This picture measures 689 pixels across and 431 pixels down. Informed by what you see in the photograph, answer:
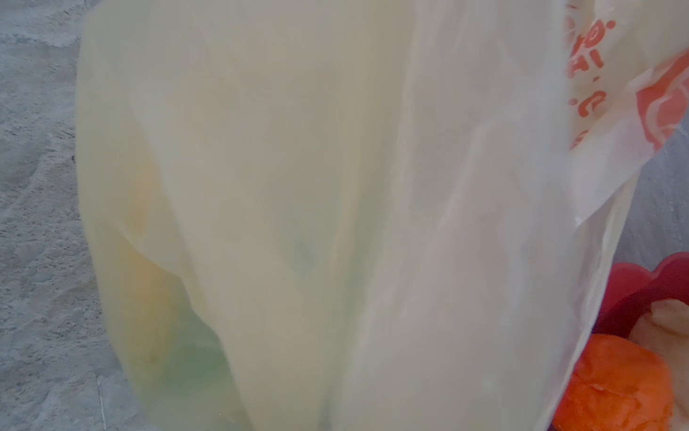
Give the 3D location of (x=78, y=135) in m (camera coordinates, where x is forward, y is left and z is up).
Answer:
(0.137, 0.129, 0.036)

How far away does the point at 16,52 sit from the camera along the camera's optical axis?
13.0 cm

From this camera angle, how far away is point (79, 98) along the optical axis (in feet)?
0.456

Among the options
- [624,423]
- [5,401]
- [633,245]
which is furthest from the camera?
[633,245]

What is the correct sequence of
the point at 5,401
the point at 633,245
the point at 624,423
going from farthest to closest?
the point at 633,245 > the point at 624,423 > the point at 5,401

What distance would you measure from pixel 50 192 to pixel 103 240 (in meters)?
0.031

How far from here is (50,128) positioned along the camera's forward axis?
0.133 meters

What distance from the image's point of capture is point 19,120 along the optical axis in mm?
128

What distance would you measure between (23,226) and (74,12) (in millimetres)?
103

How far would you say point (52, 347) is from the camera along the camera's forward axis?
0.411ft

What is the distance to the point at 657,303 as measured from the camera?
9.06 inches

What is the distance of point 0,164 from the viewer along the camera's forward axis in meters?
0.124

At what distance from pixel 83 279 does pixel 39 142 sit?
63 millimetres

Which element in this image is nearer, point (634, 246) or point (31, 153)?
point (31, 153)

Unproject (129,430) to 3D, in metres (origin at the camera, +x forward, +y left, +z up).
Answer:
(0.133, 0.096, -0.089)

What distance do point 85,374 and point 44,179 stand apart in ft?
0.277

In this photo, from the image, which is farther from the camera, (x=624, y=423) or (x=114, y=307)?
(x=624, y=423)

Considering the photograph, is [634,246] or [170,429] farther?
[634,246]

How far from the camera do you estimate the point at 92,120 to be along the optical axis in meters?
0.140

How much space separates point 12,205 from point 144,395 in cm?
10.0

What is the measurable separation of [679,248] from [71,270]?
1.467 feet

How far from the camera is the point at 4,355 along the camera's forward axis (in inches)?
4.66

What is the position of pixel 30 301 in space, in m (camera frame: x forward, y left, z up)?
(0.124, 0.137, -0.035)
